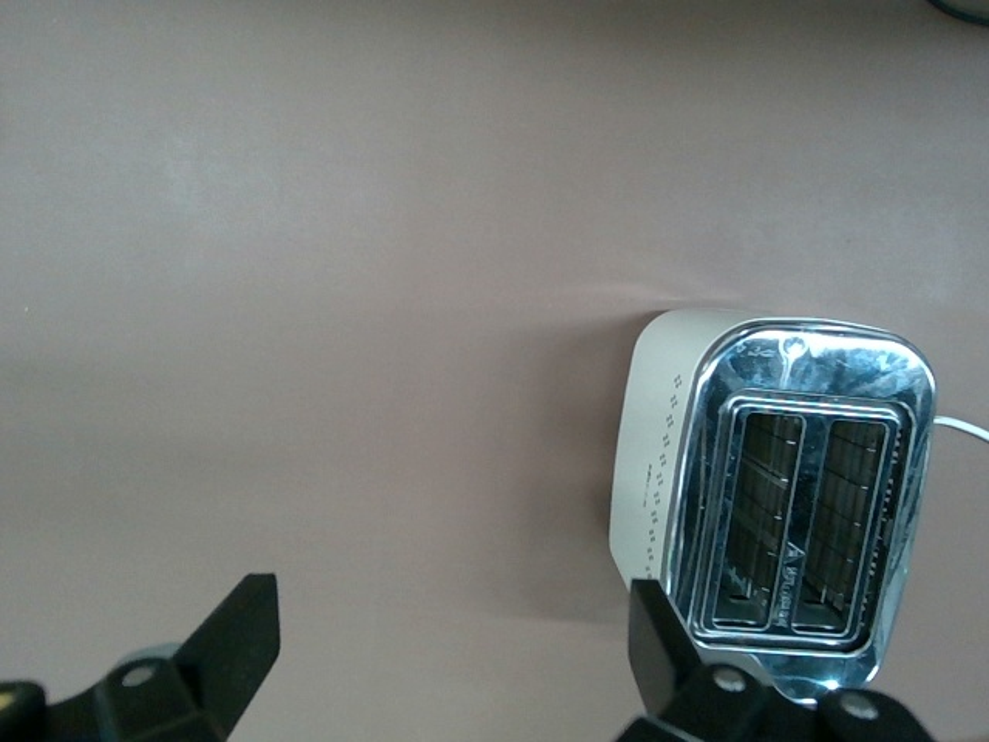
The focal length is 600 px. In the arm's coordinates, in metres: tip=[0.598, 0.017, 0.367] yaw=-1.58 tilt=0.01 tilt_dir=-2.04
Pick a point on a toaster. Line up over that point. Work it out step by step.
Toaster: at (781, 501)
Spot straight below the gripper: (476, 390)
Gap right in the picture ≈ 0.188 m
Gap up in the picture ≈ -0.046 m
Picture right, in the arm's axes = (cos(yaw), sin(yaw)) = (cos(-1.58), sin(-1.58)) = (-0.009, -1.000)
Picture up, in the arm's axes = (-sin(yaw), cos(yaw)) = (1.000, -0.009)
Move = gap right × picture right + gap up × picture up = 0.188 × (-0.009, -1.000) + (-0.046) × (1.000, -0.009) = (-0.048, -0.188) m
Goal = tip + move = (0.598, 0.017) + (-0.048, -0.188) = (0.550, -0.171) m
Length of the move = √((-0.048)² + (-0.188)²) = 0.194 m
Lined up before the move (within 0.02 m)? 0.194 ≥ 0.02, so no
